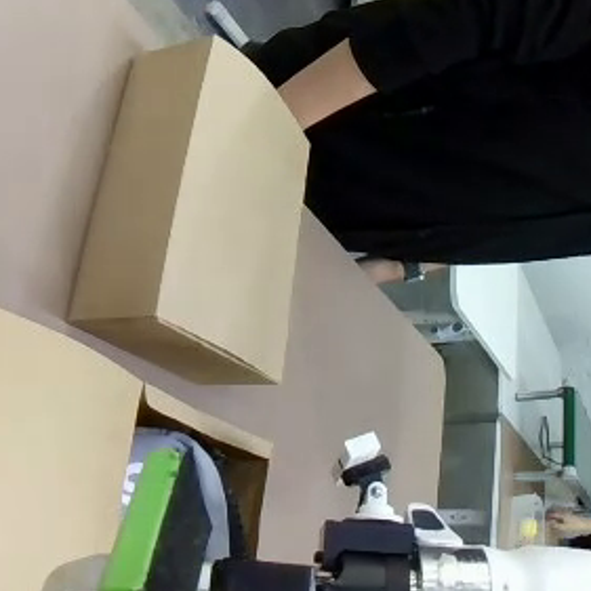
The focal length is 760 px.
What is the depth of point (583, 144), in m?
0.818
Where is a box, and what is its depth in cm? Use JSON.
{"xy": [184, 282], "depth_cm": 53.2}
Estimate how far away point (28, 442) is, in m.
0.381
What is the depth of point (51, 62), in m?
0.533
